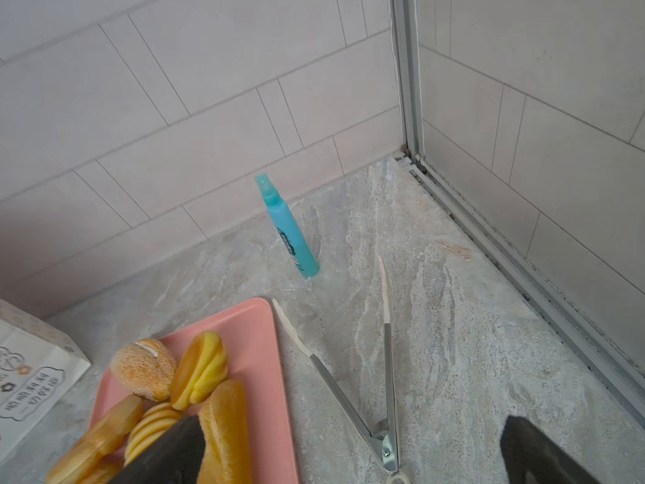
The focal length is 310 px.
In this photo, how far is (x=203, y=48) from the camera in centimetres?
47.2

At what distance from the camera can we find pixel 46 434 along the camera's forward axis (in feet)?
1.502

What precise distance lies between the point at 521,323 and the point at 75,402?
626 millimetres

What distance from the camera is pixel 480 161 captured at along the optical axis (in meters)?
0.455

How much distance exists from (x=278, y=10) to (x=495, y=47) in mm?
304

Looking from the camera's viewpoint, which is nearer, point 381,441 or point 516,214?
point 381,441

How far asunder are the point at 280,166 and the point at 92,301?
42.2cm

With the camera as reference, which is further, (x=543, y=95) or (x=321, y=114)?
(x=321, y=114)

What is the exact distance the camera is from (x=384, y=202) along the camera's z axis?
0.539m

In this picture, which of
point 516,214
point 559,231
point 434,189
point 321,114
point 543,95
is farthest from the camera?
point 321,114

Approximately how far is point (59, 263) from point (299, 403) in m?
0.522

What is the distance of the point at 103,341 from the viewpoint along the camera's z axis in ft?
1.766

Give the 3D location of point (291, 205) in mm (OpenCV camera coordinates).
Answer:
(-59, -63, 615)

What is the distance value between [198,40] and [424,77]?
346mm

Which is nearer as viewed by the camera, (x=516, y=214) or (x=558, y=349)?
(x=558, y=349)

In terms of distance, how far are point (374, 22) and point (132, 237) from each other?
55.1 cm

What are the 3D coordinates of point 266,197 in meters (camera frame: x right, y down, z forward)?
(-0.067, -0.050, 0.393)

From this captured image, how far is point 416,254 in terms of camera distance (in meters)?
0.448

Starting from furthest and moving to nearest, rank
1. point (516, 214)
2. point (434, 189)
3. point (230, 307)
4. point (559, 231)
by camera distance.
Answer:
point (434, 189) → point (230, 307) → point (516, 214) → point (559, 231)

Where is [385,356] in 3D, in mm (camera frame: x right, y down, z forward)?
(77, 132, 365)

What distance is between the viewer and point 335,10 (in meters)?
0.484

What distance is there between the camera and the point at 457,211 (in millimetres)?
489

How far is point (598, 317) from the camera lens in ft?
1.097
